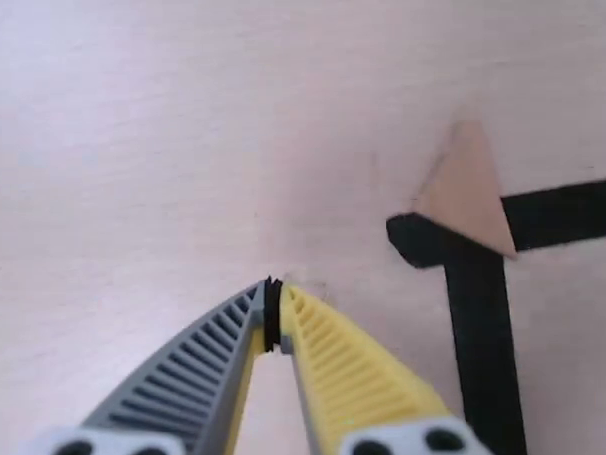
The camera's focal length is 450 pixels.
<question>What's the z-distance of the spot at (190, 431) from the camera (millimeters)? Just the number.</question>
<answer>77</answer>
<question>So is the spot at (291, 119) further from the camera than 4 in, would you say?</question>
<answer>yes</answer>
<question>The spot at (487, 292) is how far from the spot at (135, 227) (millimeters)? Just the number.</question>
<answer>109</answer>
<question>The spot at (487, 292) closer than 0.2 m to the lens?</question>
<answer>yes</answer>
